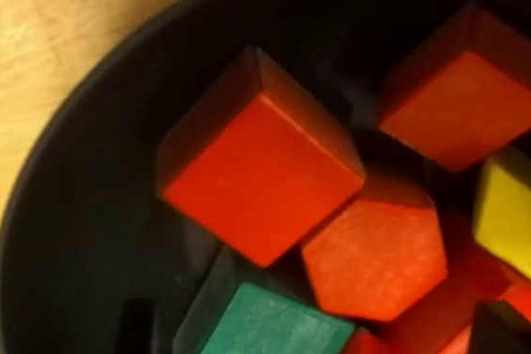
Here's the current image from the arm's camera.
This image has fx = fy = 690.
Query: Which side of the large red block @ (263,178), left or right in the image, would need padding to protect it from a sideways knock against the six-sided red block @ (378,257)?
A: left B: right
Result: B
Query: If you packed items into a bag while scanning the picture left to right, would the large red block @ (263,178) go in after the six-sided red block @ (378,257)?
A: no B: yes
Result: A
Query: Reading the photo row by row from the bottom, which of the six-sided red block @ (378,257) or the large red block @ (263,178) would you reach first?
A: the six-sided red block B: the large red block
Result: A
